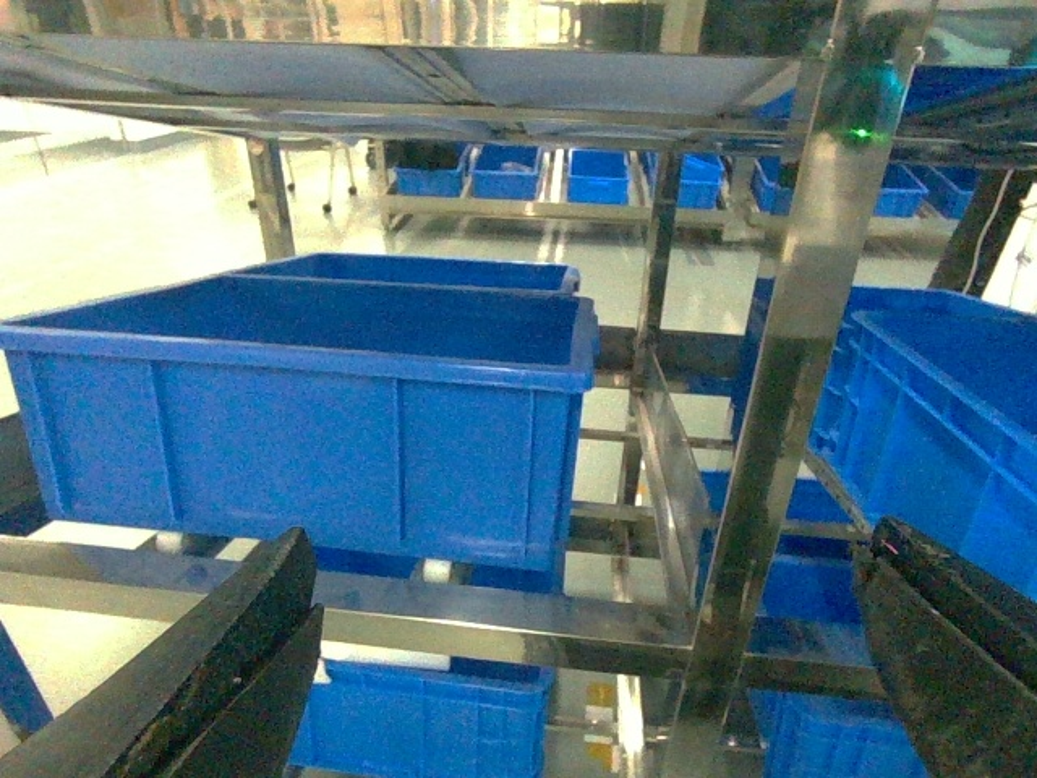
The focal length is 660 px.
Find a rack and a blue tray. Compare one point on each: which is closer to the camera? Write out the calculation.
Rack: pixel (409, 68), depth ~ 39.1 cm
Blue tray: pixel (530, 276), depth ~ 103.1 cm
Compare the depths: 39.1 < 103.1
Closer: rack
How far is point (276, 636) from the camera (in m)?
0.089
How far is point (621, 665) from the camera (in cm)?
47.5
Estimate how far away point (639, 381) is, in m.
1.101
